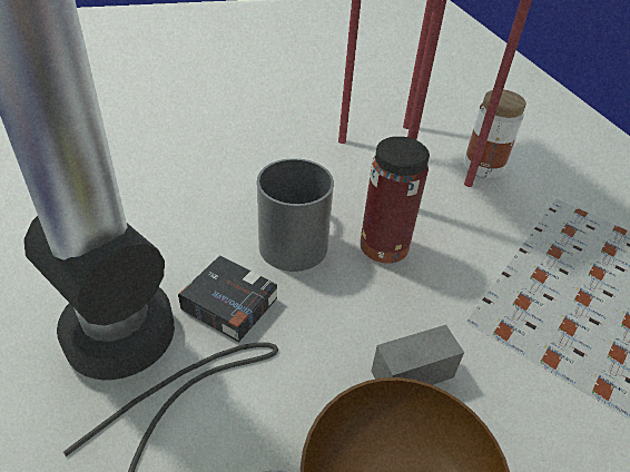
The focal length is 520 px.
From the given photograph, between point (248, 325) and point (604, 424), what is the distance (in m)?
0.368

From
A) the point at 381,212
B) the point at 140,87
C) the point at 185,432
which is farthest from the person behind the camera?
the point at 140,87

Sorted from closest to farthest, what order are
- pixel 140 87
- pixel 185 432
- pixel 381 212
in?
1. pixel 185 432
2. pixel 381 212
3. pixel 140 87

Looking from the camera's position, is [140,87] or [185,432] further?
[140,87]

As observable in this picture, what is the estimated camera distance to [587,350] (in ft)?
1.861

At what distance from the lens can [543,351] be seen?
564 mm

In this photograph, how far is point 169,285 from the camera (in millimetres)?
605

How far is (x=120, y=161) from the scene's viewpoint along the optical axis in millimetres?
769

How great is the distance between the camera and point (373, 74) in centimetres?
101.9

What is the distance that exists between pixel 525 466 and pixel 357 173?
45.1cm

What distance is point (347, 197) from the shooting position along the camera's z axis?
737 millimetres

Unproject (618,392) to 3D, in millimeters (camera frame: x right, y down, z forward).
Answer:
(312, 161, 531)

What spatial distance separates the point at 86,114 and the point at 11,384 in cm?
29.9

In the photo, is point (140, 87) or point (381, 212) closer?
point (381, 212)

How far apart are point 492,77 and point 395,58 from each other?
20.1cm

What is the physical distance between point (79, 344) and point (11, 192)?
0.319 metres

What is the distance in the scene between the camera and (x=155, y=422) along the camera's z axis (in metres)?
0.483

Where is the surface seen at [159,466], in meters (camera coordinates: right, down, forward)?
(-0.134, 0.199, 0.459)

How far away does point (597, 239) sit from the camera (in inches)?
27.51

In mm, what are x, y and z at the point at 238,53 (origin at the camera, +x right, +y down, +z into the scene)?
(-153, -367, 1049)

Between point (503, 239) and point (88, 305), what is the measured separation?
509 mm

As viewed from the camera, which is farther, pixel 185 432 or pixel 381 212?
pixel 381 212

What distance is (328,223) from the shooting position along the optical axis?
0.615m
